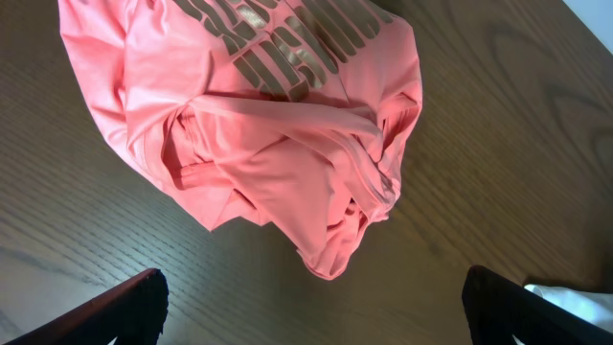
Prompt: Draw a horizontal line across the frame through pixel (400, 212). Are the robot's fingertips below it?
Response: Yep.

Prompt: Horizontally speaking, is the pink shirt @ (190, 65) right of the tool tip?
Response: Nope

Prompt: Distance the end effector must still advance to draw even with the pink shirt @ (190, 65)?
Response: 16.8 cm or so.

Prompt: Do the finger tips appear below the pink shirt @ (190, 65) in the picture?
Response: Yep.

